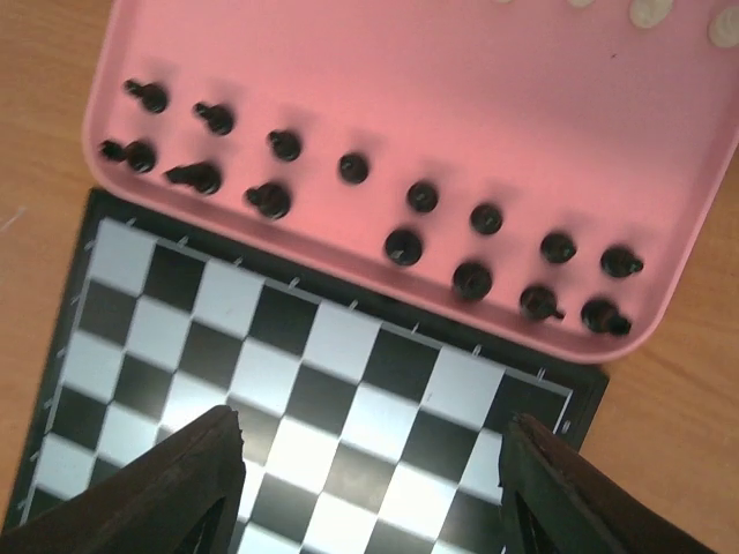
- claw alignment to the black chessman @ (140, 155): 127 millimeters left / 26 millimeters up
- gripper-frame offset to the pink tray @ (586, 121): 99 millimeters right / 45 millimeters up / 155 millimeters forward
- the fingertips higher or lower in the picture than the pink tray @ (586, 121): lower
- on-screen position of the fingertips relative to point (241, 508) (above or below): above
